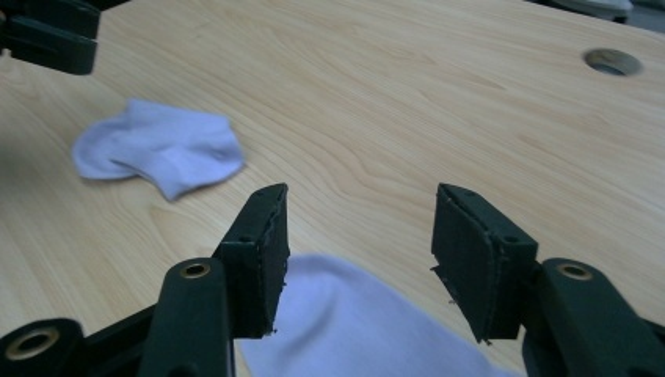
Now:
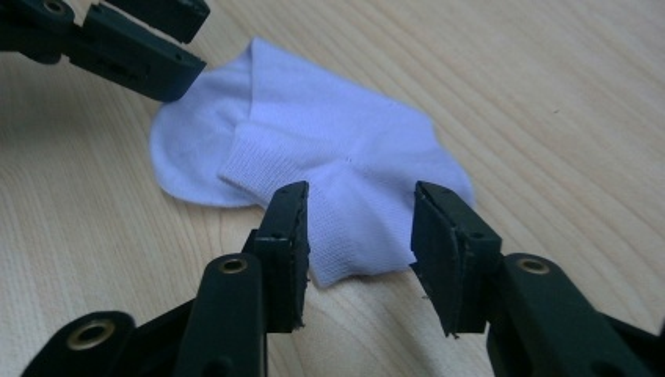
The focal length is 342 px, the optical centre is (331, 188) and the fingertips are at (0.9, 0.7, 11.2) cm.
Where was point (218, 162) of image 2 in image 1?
[108, 153]
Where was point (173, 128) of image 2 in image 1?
[85, 147]
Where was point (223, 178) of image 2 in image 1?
[114, 161]
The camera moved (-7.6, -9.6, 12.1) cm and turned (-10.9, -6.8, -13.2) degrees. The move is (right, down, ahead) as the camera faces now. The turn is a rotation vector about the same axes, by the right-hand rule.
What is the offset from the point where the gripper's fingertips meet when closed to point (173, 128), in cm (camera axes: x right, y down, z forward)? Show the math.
Match in image 1: (85, 147)
Lens distortion: small
With the camera's turn undone = (85, 147) rotated by (10.9, 6.8, 13.2) degrees = (153, 34)
Shift in y = 34 − 128 = -94 px
Pixels from centre = 34 − 188 = -154 px
Depth = (focal length × move down − pixels from centre × move ahead) ÷ shift = (342 × (-9.6) − (-154) × 12.1) ÷ (-94) = (-3283.2 − (-1863.4)) ÷ (-94) = -1419.8 ÷ (-94) = 15.1 cm
Right of the camera = (x − centre x) × depth ÷ focal length = (173 − 331) × 15.1 ÷ 342 = -7.0 cm
Down from the camera = (y − centre y) × depth ÷ focal length = (128 − 188) × 15.1 ÷ 342 = -2.6 cm
From the fingertips = (right, down, depth) − fingertips = (-7.0, -2.6, 15.1) − (0.9, 0.7, 11.2) = (-7.9, -3.3, 3.9) cm
If I closed now, would that point be between the fingertips? no
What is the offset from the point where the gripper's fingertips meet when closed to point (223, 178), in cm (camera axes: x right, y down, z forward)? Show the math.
Match in image 1: (114, 161)
Lens distortion: small
With the camera's turn undone = (114, 161) rotated by (10.9, 6.8, 13.2) degrees = (177, 54)
Shift in y = 54 − 178 = -124 px
Pixels from centre = 54 − 188 = -134 px
Depth = (focal length × move down − pixels from centre × move ahead) ÷ shift = (342 × (-9.6) − (-134) × 12.1) ÷ (-124) = (-3283.2 − (-1621.4)) ÷ (-124) = -1661.8 ÷ (-124) = 13.4 cm
Right of the camera = (x − centre x) × depth ÷ focal length = (223 − 331) × 13.4 ÷ 342 = -4.2 cm
Down from the camera = (y − centre y) × depth ÷ focal length = (178 − 188) × 13.4 ÷ 342 = -0.4 cm
From the fingertips = (right, down, depth) − fingertips = (-4.2, -0.4, 13.4) − (0.9, 0.7, 11.2) = (-5.1, -1.1, 2.2) cm
If I closed now, would that point be between the fingertips? no
